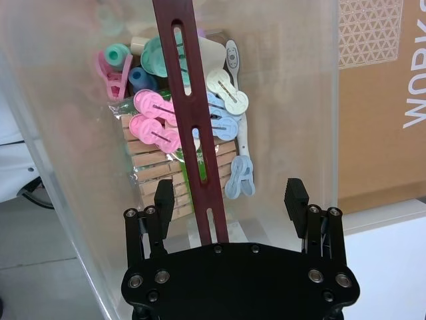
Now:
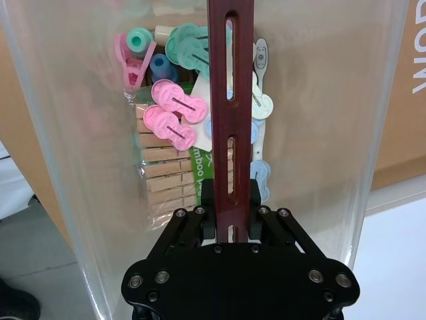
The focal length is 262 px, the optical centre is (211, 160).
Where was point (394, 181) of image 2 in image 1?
[376, 205]
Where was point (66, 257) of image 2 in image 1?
[39, 255]
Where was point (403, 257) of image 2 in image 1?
[379, 275]
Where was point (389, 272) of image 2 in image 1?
[365, 288]
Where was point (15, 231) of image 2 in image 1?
out of view
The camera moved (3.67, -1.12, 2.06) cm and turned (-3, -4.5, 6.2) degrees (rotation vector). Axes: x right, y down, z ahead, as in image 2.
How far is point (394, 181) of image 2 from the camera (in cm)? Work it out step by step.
Match in image 1: (376, 205)
Lens distortion: small
Corrected for the turn = (376, 205) rotated by (3, 4.5, -6.2) degrees = (409, 173)
Disparity in x = 409 − 394 = 15 px
Pixels from centre = 409 − 211 = 198 px
Depth = (focal length × move right − pixels from centre × move ahead) ÷ disparity = (262 × 3.67 − 198 × 2.06) ÷ 15 = (961.54 − 407.88) ÷ 15 = 553.66 ÷ 15 = 36.9 cm
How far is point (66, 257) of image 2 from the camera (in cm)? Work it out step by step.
Match in image 1: (39, 255)
Lens distortion: small
Corrected for the turn = (39, 255) rotated by (3, 4.5, -6.2) degrees = (79, 252)
Disparity in x = 79 − 66 = 13 px
Pixels from centre = 79 − 211 = -132 px
Depth = (focal length × move right − pixels from centre × move ahead) ÷ disparity = (262 × 3.67 − (-132) × 2.06) ÷ 13 = (961.54 − (-271.92)) ÷ 13 = 1233.46 ÷ 13 = 94.9 cm
